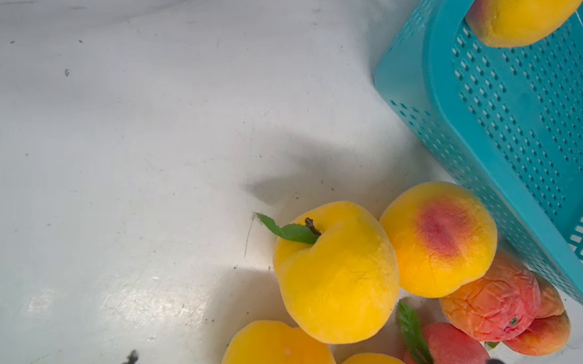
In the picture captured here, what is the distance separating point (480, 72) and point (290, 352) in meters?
0.251

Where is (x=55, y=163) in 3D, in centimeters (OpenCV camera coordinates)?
(-12.4, -0.9, 17.9)

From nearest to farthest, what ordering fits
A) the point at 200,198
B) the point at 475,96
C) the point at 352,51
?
1. the point at 200,198
2. the point at 352,51
3. the point at 475,96

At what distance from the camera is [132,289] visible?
205 mm

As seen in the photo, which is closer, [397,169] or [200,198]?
[200,198]

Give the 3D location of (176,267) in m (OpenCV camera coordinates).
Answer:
(-0.072, 0.051, 0.214)

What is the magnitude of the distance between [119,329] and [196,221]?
0.076 meters

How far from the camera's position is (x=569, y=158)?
0.338m

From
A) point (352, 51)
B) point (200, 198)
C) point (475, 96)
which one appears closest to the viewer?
point (200, 198)

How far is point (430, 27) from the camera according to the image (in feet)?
0.441

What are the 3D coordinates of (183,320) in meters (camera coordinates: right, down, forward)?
(-0.070, 0.085, 0.221)

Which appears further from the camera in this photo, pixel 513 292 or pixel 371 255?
pixel 513 292

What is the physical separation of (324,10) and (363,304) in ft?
0.566

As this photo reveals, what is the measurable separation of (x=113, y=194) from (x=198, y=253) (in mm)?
60

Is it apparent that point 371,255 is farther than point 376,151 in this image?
No

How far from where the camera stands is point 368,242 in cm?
18.2

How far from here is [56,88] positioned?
0.174 meters

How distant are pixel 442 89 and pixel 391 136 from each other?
0.122 meters

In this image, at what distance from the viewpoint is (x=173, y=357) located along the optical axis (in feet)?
0.732

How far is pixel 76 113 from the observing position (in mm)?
179

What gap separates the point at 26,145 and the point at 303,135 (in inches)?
6.07

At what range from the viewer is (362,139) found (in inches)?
9.79

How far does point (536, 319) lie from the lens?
27.1 centimetres
